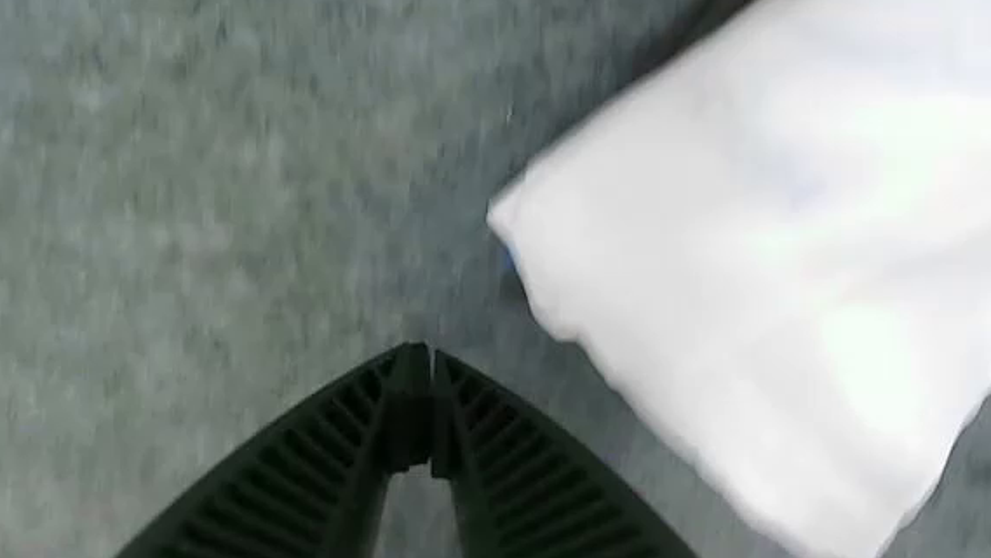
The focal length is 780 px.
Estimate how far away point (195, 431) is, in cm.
27.5
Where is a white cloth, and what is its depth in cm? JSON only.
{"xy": [772, 239], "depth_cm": 22.2}
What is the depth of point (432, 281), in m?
0.275
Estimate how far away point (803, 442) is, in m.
0.213
